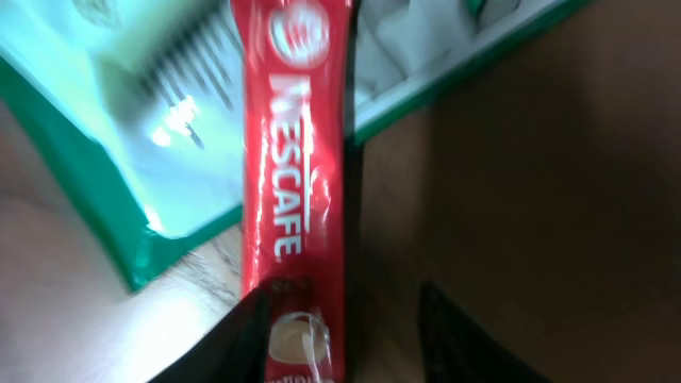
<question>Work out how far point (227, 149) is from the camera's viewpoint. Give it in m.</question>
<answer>I'd estimate 0.099 m.</answer>
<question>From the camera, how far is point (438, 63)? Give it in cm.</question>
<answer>Estimated at 10.4 cm.</answer>
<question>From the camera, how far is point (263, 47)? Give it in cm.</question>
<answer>About 8.6 cm.</answer>
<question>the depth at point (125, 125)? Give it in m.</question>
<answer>Somewhere near 0.096 m.</answer>
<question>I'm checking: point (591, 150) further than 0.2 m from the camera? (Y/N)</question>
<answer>N</answer>
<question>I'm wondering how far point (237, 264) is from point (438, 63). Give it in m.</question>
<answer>It comes to 0.088 m.</answer>
